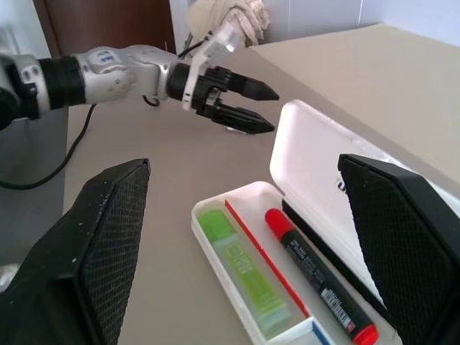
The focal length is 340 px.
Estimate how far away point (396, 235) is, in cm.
7.2
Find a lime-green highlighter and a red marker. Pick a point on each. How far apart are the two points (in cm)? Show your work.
Lime-green highlighter: pixel (269, 310), depth ≈ 24.4 cm
Red marker: pixel (361, 329), depth ≈ 23.0 cm
Offset in the image plane ≈ 6.1 cm
Depth offset = 24.4 − 23.0 = 1.4 cm
Straight-line distance = √(offset in the image plane² + depth offset²) = √(6.1² + 1.4²) = 6.3 cm
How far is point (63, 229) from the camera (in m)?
0.065
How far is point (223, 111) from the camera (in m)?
0.409
